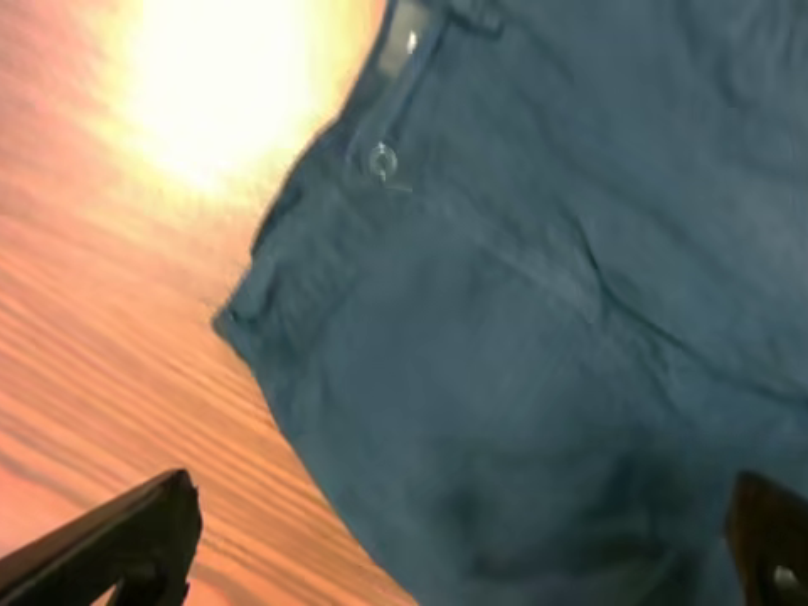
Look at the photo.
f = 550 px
What's the forward offset of the cloth located at (628, 249) from the fingertips along the tool axis (metres)? A rough figure will do. Answer in JSON. Answer: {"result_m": 0.25}
In which lateral direction, left or right, does the cloth located at (628, 249) sit relative to the gripper? Answer in JSON. Answer: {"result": "right"}
